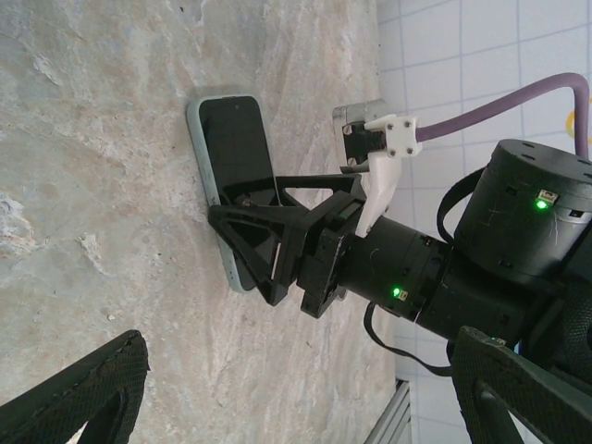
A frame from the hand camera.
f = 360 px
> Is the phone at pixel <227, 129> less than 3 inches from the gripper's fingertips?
no
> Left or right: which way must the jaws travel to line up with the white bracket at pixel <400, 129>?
right
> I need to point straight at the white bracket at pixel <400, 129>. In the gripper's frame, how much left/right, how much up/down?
right: 2.1 inches; up: 1.2 inches
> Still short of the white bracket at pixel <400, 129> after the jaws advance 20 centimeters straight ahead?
no
